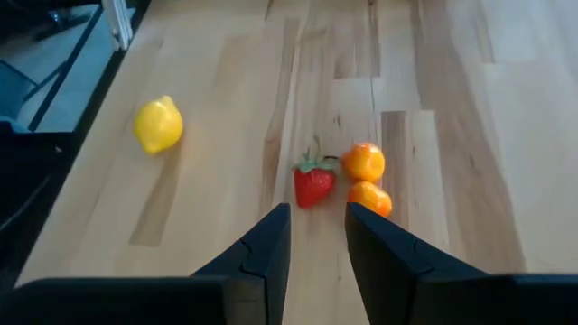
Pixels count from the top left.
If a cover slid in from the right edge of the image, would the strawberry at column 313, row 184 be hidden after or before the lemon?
Before.
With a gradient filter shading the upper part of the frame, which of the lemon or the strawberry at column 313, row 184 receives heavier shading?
The lemon.
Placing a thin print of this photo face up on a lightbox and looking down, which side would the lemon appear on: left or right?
Left.
